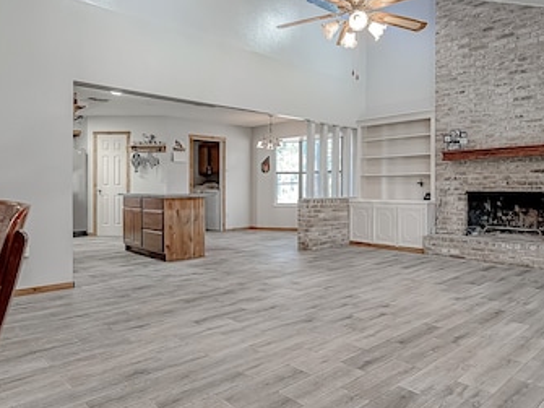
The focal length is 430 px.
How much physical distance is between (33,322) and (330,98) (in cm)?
602

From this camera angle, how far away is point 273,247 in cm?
784

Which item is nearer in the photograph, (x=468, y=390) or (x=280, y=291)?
(x=468, y=390)

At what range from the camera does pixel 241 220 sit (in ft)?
37.3

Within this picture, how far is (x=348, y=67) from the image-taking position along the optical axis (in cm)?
804

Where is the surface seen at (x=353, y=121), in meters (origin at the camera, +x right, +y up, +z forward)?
(1.53, 1.60, 8.21)

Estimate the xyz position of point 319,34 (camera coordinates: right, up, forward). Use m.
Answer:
(0.79, 2.94, 7.35)

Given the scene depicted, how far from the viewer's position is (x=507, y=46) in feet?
21.5

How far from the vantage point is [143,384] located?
233cm

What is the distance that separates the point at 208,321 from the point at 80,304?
1318 mm

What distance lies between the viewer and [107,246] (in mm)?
7964

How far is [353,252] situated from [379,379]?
4886 millimetres

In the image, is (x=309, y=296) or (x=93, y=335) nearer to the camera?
(x=93, y=335)

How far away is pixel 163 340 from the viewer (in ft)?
9.81

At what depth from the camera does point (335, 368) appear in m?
2.58

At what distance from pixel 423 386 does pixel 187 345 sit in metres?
1.49

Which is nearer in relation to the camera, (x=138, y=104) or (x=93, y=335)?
(x=93, y=335)

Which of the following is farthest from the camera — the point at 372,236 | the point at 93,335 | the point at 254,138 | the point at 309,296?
the point at 254,138

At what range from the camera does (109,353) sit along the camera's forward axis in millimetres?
2737

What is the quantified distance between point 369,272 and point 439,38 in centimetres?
432

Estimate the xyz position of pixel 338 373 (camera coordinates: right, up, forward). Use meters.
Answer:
(0.37, -0.97, 2.51)

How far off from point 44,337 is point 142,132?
7.23m

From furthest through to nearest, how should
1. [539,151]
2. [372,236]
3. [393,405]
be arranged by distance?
1. [372,236]
2. [539,151]
3. [393,405]
